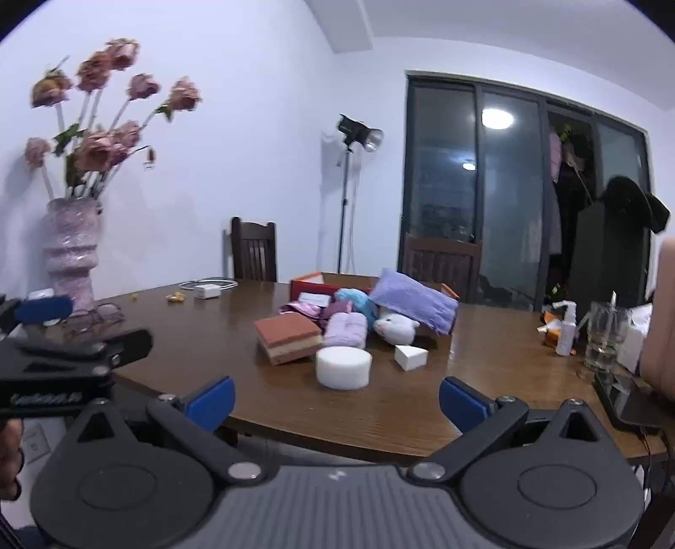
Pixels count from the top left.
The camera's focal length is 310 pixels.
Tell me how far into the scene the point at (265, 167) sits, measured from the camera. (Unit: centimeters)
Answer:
I'd say 141.7 cm.
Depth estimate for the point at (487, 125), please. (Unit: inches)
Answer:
The point at (487, 125) sits about 82.9 in away.
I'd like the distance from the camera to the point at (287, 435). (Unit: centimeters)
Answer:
Approximately 24.0 cm.
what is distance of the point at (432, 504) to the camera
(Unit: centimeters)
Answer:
4.6 cm from the camera.
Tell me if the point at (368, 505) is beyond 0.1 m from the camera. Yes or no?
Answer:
No.
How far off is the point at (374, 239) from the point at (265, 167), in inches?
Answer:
43.0 in or so.
